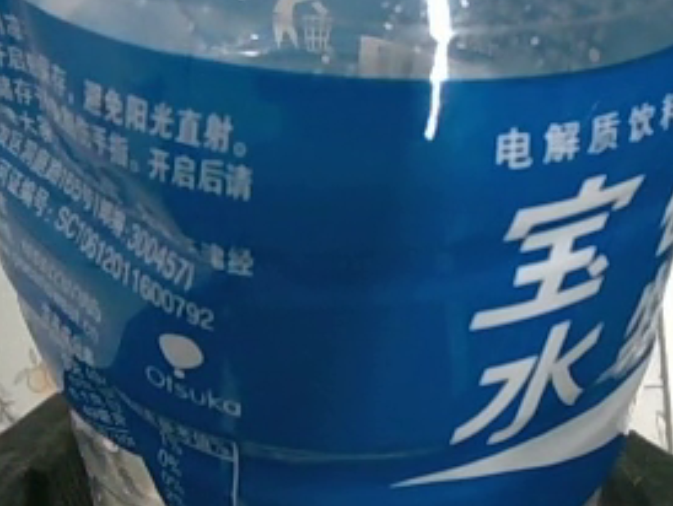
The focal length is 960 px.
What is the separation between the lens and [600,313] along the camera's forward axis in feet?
0.227

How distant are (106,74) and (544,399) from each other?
0.127 feet

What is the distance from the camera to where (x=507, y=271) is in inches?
2.46

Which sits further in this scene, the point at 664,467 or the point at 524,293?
the point at 664,467

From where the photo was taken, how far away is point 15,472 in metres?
0.098

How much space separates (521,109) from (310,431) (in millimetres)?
27

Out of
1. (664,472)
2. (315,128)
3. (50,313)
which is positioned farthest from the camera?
(664,472)

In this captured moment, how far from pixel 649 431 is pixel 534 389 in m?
0.286

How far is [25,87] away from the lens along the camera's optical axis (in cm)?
6.6

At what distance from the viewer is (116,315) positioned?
0.069 meters

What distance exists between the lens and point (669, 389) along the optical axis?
33.5 centimetres

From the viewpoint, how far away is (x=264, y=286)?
0.203 feet

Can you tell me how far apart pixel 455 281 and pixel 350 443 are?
1.5 cm

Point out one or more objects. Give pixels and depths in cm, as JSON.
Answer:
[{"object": "squat blue-labelled bottle", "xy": [332, 163], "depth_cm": 5.7}]

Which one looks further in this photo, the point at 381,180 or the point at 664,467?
the point at 664,467

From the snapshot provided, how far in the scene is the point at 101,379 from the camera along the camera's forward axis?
0.247ft

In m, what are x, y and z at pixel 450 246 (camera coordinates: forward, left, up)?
(0.060, -0.007, 0.000)

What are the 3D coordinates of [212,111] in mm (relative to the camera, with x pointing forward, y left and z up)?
(57, 7, 8)
